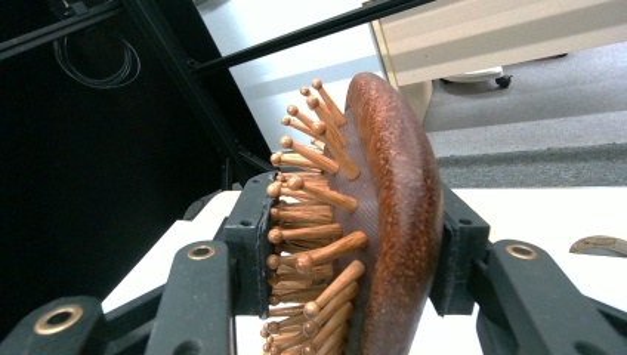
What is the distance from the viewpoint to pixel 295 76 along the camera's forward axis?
144.8cm

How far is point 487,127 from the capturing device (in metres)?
1.40

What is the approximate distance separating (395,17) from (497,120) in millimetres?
667

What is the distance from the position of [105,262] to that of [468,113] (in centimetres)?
170.8

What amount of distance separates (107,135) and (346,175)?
4.581ft

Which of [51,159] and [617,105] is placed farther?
[617,105]

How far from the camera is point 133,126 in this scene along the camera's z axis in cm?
129.8

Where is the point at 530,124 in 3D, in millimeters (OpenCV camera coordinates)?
(894, -213, 1311)

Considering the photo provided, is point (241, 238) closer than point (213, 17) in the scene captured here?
Yes

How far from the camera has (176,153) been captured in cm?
143.7

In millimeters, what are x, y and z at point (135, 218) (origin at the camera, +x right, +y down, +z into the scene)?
(-735, 172, 1325)

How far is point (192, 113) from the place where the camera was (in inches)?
57.35

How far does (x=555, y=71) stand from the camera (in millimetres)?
1527

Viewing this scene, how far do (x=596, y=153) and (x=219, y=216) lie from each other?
1259 millimetres

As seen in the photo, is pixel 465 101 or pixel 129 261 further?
pixel 465 101

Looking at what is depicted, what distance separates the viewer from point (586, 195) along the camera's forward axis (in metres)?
0.32

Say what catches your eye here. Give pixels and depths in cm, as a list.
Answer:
- hairbrush (385, 222): 6.8 cm

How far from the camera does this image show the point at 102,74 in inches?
47.42
